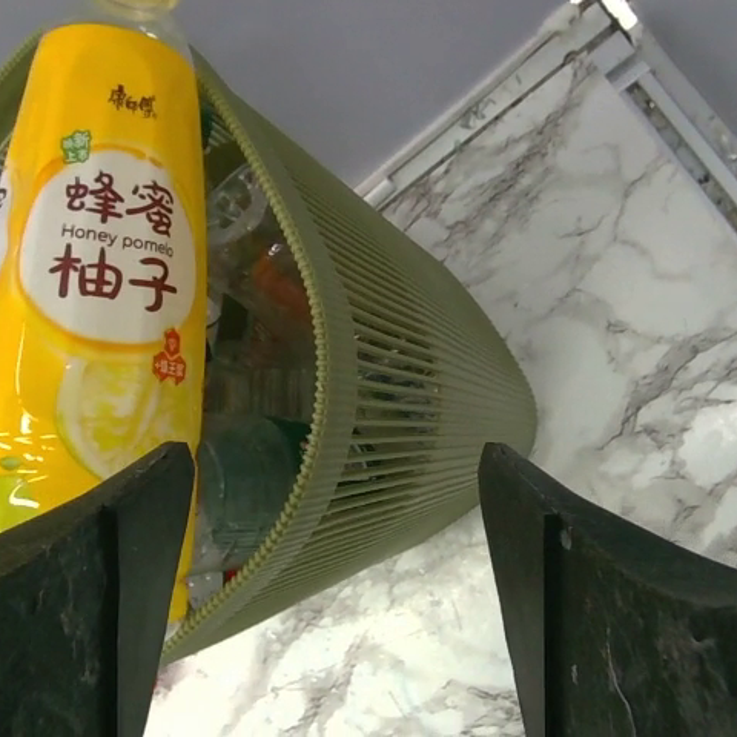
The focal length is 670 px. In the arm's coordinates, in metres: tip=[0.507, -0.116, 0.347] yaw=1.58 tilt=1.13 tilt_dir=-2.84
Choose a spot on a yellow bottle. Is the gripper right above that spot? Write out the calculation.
Yellow bottle: at (83, 356)
Where the gripper would land: (611, 473)
Gap right in the picture ≈ -0.065 m
Gap up in the picture ≈ 0.026 m
Picture right, in the arm's axes = (cos(yaw), sin(yaw)) = (cos(1.58), sin(1.58)) = (-0.009, 1.000)
Picture up, in the arm's axes = (-sin(yaw), cos(yaw)) = (-1.000, -0.009)
Move = gap right × picture right + gap up × picture up = -0.065 × (-0.009, 1.000) + 0.026 × (-1.000, -0.009) = (-0.025, -0.065) m
Target = tip + move = (0.507, -0.116) + (-0.025, -0.065) = (0.482, -0.181) m
Length of the move = √((-0.025)² + (-0.065)²) = 0.070 m
Lined up (within 0.02 m)? 0.070 ≥ 0.02, so no
